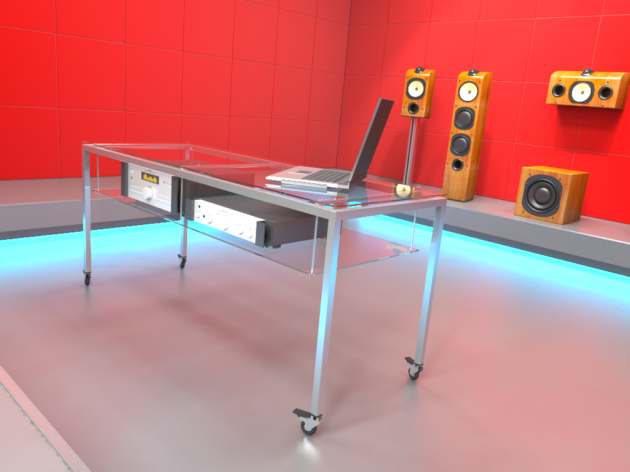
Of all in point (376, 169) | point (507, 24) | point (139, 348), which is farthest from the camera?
point (376, 169)

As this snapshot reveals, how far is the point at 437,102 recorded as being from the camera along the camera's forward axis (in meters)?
5.12

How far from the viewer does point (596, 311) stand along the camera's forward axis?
2872 millimetres

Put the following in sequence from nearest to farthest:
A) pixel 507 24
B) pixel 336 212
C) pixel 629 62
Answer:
1. pixel 336 212
2. pixel 629 62
3. pixel 507 24

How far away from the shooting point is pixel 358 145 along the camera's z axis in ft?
19.1

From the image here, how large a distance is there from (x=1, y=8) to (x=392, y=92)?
3.41 meters

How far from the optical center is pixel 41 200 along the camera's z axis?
10.5ft

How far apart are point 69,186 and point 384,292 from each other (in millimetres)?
2277

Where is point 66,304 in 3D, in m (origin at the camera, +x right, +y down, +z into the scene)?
(-1.08, 0.30, 2.38)

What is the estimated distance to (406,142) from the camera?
541 cm

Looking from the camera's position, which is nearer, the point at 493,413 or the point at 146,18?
the point at 493,413

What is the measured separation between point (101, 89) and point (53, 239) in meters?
1.32

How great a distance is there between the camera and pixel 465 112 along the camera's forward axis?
14.2 feet

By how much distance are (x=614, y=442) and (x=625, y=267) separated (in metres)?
2.28

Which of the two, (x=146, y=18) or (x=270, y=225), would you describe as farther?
(x=146, y=18)

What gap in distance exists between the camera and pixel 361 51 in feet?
18.6

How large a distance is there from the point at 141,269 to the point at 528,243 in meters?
2.62

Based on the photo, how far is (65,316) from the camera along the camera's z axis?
89.0 inches

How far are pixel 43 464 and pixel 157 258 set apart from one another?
217 centimetres

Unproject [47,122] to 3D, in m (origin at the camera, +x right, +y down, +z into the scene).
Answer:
(-1.88, -0.80, 3.83)

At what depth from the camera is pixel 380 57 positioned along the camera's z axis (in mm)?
5506

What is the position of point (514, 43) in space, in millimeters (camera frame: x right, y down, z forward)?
(1660, -1609, 4551)
